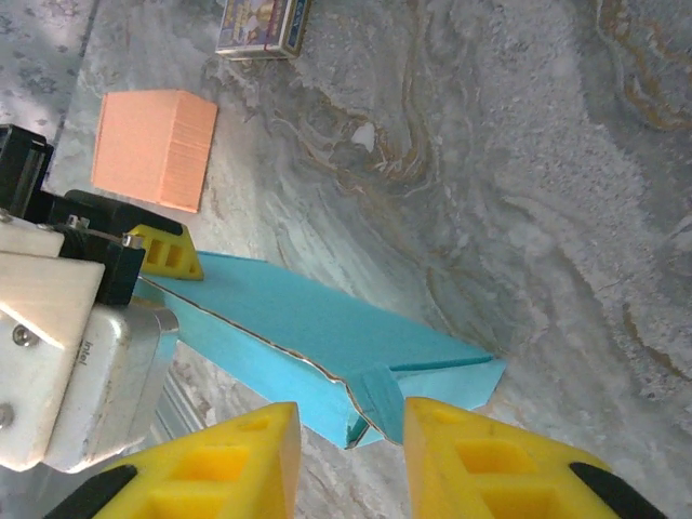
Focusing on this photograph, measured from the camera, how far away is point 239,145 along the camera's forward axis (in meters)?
0.38

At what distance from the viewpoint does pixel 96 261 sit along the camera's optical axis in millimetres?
106

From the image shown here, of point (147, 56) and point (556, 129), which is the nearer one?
point (556, 129)

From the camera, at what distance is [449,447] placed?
6.9 centimetres

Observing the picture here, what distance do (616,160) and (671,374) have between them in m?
0.10

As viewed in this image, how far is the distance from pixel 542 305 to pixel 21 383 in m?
0.22

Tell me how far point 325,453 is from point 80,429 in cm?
23.1

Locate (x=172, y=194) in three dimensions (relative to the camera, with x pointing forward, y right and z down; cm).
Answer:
(38.0, -15.8, -6.0)

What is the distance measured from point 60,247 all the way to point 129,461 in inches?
2.18

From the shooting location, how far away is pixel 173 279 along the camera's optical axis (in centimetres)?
19.6

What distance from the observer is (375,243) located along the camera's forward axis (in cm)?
28.7

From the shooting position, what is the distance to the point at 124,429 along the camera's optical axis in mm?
112

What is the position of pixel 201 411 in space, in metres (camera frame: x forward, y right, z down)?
(0.392, -0.136, 0.141)

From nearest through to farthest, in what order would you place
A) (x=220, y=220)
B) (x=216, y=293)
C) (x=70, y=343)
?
(x=70, y=343), (x=216, y=293), (x=220, y=220)

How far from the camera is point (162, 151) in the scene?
1.227ft

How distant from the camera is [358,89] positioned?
0.993 feet

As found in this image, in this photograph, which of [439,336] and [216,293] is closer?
[216,293]
